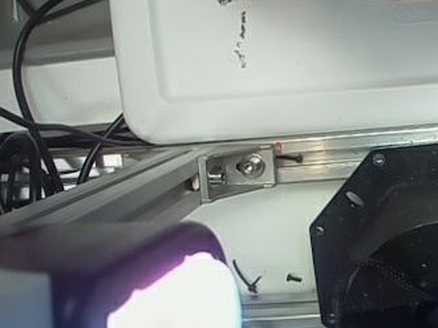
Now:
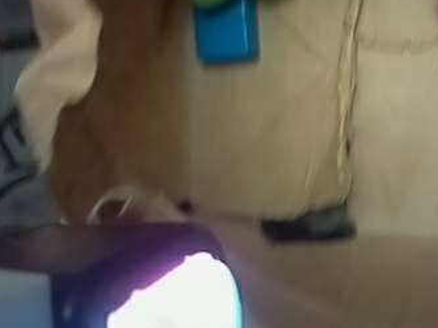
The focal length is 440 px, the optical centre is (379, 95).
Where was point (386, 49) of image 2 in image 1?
out of view
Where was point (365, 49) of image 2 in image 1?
out of view
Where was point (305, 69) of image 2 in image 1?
out of view
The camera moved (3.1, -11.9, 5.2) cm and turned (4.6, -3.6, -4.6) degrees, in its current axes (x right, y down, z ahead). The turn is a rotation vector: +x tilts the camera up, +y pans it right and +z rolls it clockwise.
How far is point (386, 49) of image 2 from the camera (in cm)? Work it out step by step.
Same point in image 1: out of view, so can't triangulate
Depth by eye ≈ 23.1 cm
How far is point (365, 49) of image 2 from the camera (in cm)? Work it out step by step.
Same point in image 1: out of view, so can't triangulate
Depth by eye ≈ 23.2 cm
